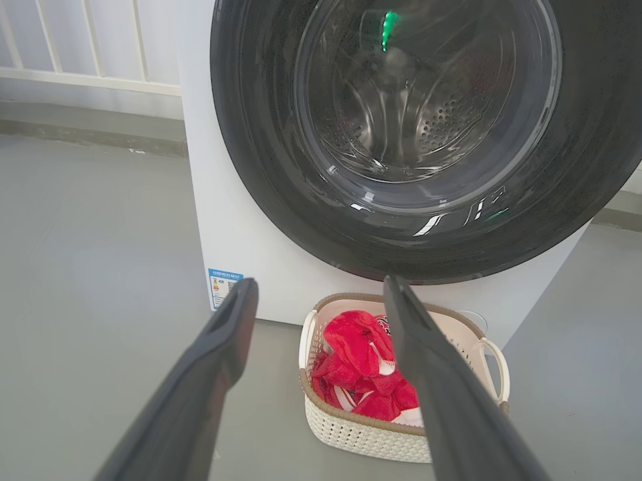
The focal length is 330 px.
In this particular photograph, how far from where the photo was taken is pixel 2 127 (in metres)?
1.114

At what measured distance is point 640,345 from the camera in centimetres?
79.7

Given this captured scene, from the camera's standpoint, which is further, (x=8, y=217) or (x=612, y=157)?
(x=8, y=217)

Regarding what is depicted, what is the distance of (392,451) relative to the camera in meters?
0.480

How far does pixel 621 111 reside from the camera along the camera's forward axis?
362mm

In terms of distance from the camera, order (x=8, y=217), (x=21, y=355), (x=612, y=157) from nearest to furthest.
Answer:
1. (x=612, y=157)
2. (x=21, y=355)
3. (x=8, y=217)

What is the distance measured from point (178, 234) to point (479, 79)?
0.737 m

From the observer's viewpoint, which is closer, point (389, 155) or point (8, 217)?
point (389, 155)

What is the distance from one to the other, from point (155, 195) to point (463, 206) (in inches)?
33.72

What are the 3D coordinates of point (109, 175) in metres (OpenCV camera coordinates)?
(-0.665, -0.206, 1.019)

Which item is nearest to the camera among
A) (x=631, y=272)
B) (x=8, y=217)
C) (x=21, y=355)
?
(x=21, y=355)

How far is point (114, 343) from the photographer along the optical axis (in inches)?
22.51

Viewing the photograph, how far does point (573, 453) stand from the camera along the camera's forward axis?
0.540 m

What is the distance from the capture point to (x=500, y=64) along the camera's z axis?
0.421 metres

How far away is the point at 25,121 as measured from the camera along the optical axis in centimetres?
110.2

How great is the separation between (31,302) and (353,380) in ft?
2.084

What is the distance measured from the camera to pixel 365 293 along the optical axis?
22.48 inches

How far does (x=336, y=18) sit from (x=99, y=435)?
2.171 ft

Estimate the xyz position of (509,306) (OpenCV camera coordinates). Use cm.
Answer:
(33.5, 11.8, 56.5)

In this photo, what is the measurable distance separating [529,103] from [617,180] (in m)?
0.143

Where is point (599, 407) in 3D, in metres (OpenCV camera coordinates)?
(0.574, 0.345, 0.627)

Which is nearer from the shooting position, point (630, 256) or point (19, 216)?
point (19, 216)

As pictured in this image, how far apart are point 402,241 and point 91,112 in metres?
1.328
